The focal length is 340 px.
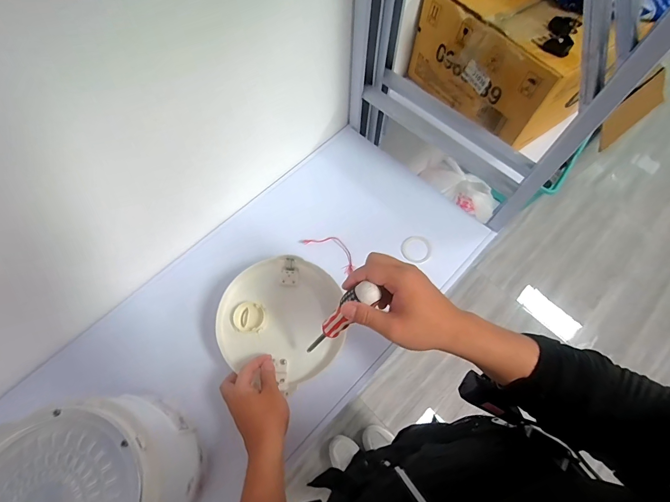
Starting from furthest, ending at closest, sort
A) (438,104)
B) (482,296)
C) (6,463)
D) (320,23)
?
(482,296)
(438,104)
(320,23)
(6,463)

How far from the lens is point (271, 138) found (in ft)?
2.27

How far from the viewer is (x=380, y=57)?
65.4cm

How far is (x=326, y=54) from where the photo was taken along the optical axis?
61.2 cm

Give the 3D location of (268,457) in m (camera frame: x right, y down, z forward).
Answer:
(-0.081, 0.251, 0.411)

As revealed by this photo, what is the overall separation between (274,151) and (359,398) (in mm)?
1089

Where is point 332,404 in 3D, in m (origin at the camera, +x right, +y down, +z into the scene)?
(-0.005, 0.247, 0.544)

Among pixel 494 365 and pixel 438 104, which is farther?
pixel 438 104

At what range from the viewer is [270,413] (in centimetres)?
43.7

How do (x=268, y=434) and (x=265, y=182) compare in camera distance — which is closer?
(x=268, y=434)

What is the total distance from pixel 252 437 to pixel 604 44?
0.62 meters

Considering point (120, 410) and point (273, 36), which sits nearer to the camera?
point (120, 410)

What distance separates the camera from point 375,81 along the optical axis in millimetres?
694

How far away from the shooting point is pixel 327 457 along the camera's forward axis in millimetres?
1306

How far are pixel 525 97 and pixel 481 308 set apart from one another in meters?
1.27

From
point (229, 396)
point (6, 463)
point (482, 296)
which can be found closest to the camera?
point (6, 463)

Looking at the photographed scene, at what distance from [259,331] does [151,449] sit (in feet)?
0.71

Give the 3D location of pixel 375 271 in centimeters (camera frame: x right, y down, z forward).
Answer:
(4.4, 2.2, 37.1)

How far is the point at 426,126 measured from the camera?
65.8cm

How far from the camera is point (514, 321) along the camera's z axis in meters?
1.61

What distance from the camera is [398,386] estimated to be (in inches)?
54.33

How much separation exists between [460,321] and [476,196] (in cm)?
110.1

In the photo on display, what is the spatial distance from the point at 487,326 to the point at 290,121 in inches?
20.89
